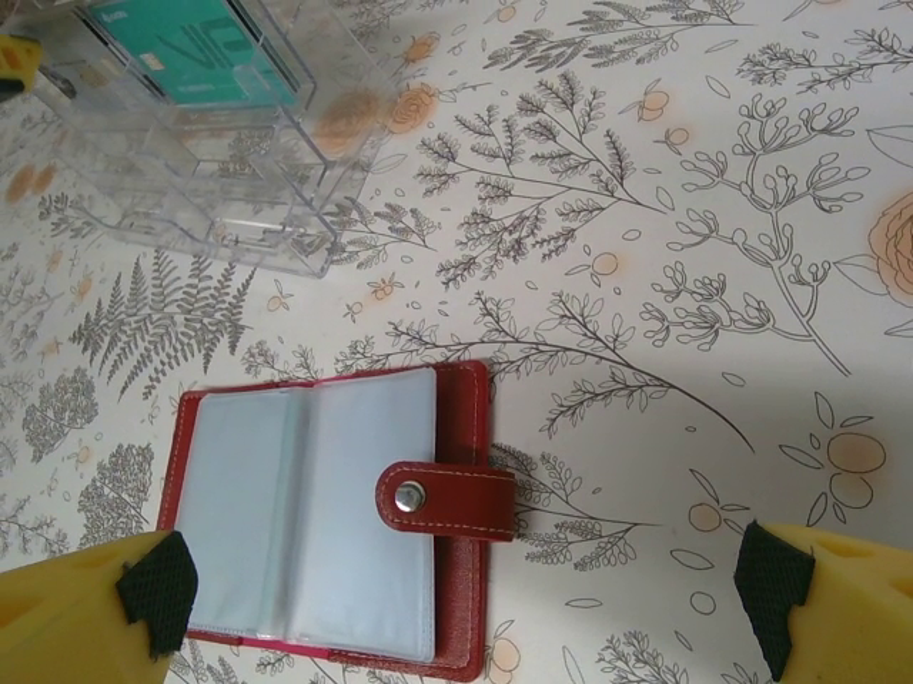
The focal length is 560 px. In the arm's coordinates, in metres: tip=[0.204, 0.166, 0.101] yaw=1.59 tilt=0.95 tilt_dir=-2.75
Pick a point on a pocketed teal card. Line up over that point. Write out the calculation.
Pocketed teal card: pixel (194, 46)
Where the gripper would land: (602, 566)
Gap right in the picture ≈ -0.123 m
Gap up in the picture ≈ 0.200 m
Picture right, in the arm's axes = (cos(yaw), sin(yaw)) = (cos(1.59), sin(1.59)) = (-0.019, 1.000)
Picture up, in the arm's axes = (-sin(yaw), cos(yaw)) = (-1.000, -0.019)
Move = gap right × picture right + gap up × picture up = -0.123 × (-0.019, 1.000) + 0.200 × (-1.000, -0.019) = (-0.198, -0.127) m
New position = tip + move = (0.204, 0.166) + (-0.198, -0.127) = (0.006, 0.039) m
Distance to move = √((-0.198)² + (-0.127)²) = 0.235 m
Already lined up (within 0.02 m)? 0.235 ≥ 0.02, so no
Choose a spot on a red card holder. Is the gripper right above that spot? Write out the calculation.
Red card holder: pixel (467, 509)
Where the gripper would land: (602, 566)
Gap right in the picture ≈ -0.034 m
Gap up in the picture ≈ 0.017 m
Picture right, in the arm's axes = (cos(yaw), sin(yaw)) = (cos(1.59), sin(1.59)) = (-0.019, 1.000)
Picture up, in the arm's axes = (-sin(yaw), cos(yaw)) = (-1.000, -0.019)
Move = gap right × picture right + gap up × picture up = -0.034 × (-0.019, 1.000) + 0.017 × (-1.000, -0.019) = (-0.016, -0.034) m
New position = tip + move = (0.204, 0.166) + (-0.016, -0.034) = (0.188, 0.132) m
Distance to move = √((-0.016)² + (-0.034)²) = 0.038 m
Lined up (within 0.02 m)? 0.038 ≥ 0.02, so no
